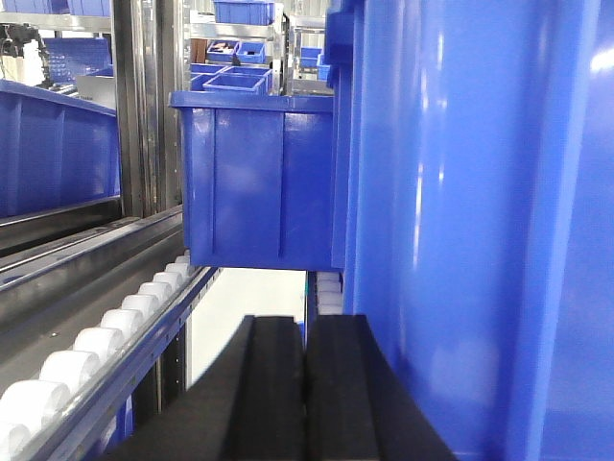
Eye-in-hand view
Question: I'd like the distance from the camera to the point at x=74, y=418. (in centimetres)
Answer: About 28.9 centimetres

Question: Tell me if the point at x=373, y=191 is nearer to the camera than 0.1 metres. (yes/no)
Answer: No

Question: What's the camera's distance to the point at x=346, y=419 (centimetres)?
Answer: About 7.7 centimetres

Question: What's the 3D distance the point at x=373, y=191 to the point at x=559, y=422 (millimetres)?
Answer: About 89 millimetres

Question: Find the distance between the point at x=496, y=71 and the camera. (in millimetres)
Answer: About 117 millimetres

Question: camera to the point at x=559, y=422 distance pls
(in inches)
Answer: About 5.7 inches

